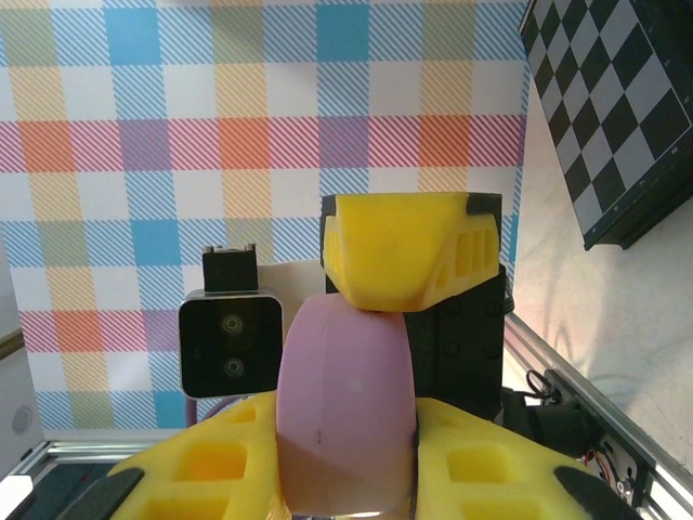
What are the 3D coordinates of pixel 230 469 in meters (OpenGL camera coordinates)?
(-0.019, -0.035, -0.071)

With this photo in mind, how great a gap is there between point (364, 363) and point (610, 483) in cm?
51.3

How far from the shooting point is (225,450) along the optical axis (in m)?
0.071

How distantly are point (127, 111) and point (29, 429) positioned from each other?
2310 mm

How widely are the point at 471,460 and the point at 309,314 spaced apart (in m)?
0.042

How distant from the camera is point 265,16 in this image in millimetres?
695

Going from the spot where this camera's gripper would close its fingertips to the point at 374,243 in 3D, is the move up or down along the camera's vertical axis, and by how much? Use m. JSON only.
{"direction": "up", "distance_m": 0.039}

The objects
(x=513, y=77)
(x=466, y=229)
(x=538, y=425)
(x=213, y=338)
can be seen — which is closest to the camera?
(x=466, y=229)

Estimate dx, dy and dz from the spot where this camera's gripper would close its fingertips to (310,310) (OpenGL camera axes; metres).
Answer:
(-0.008, 0.024, -0.002)

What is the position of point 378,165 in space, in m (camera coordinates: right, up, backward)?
(0.065, 0.170, -0.750)

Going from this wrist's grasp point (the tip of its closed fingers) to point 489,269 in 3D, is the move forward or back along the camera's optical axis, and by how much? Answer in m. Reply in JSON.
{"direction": "forward", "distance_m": 0.033}

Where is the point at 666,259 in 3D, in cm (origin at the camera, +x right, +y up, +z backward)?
(29.7, 0.2, -38.5)

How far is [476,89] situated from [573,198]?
1.116 ft

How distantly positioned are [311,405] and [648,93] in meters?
0.412

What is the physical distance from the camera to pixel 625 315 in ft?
1.453

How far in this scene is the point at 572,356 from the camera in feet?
1.800

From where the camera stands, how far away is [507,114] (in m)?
0.730

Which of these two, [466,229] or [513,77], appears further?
[513,77]

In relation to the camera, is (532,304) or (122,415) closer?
(532,304)

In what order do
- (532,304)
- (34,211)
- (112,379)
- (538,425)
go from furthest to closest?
(112,379), (34,211), (532,304), (538,425)

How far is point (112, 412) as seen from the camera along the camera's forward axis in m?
0.875

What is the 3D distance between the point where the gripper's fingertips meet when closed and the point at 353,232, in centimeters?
4.3

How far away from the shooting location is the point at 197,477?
71 mm

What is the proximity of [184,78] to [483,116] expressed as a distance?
515 mm

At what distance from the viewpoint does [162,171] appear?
75.4 centimetres

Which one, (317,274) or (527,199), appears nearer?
(317,274)

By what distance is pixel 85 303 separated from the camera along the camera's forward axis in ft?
2.677
